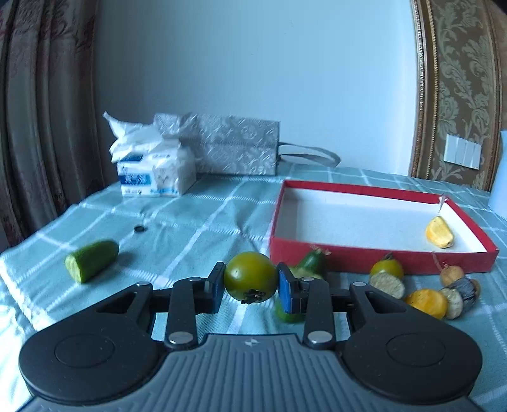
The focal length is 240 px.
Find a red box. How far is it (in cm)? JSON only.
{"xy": [345, 257], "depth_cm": 21.7}
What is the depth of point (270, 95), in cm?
70.9
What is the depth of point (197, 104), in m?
0.77
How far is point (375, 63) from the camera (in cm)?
57.3
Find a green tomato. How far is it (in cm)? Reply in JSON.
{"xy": [250, 276], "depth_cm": 12.7}
